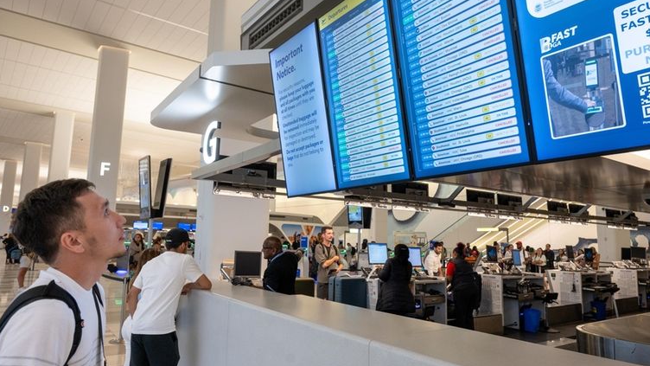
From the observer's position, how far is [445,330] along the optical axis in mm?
1745

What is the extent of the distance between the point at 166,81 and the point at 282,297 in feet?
35.9

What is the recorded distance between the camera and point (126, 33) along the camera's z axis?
9363mm

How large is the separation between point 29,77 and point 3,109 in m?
4.25

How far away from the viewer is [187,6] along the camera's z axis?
8.19m

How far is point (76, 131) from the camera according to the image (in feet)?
61.1

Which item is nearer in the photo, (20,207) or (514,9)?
(20,207)

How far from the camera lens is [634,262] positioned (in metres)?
13.3

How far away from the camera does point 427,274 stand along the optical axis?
9.83m

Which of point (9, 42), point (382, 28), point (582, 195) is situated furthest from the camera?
point (9, 42)

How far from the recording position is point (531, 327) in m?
8.44

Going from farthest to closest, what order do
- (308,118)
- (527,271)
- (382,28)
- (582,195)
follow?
(527,271) → (582,195) → (308,118) → (382,28)

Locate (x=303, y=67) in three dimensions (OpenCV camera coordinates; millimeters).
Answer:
(-123, -669, 2529)

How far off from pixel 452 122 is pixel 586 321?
1037 cm

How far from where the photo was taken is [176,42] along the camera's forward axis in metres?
9.81

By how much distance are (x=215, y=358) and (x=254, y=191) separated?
190 centimetres

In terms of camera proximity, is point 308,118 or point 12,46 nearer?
point 308,118

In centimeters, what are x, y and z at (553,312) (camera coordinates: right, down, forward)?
(504, 285, 959)

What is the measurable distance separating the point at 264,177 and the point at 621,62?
3.06 meters

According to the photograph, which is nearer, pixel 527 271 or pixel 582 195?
pixel 582 195

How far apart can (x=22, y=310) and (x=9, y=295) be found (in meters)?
11.3

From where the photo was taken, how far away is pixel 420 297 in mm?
8052

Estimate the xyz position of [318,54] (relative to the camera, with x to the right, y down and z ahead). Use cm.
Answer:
(-4, -71, 242)
